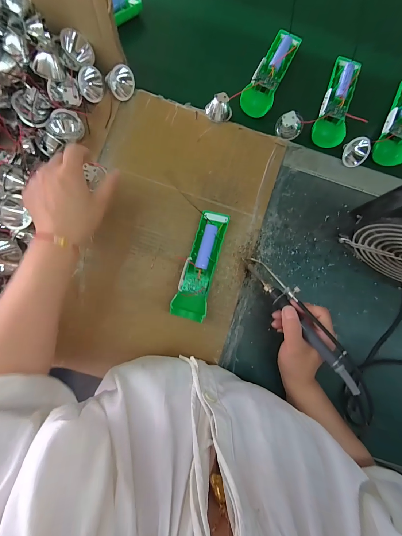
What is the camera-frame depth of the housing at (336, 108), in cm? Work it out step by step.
Edges: (353, 60), (323, 148)
Real size across the view ≈ 15.3 cm
Size in pixels = √((353 - 323)² + (148 - 60)²) = 93 px
Focal length ≈ 240 px
Depth = focal length × real size / size in pixels = 240 × 15.3 / 93 = 39.5 cm
